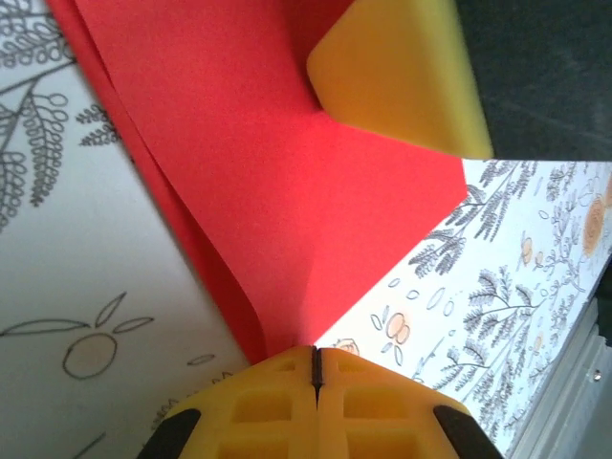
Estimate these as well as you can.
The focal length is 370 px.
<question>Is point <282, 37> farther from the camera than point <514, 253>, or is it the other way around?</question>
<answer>point <514, 253></answer>
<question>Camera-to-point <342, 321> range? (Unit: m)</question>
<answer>0.105</answer>
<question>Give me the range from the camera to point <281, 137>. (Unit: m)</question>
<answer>0.082</answer>
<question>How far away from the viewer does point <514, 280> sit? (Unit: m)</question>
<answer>0.177</answer>
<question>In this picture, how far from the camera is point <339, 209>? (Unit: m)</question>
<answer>0.097</answer>
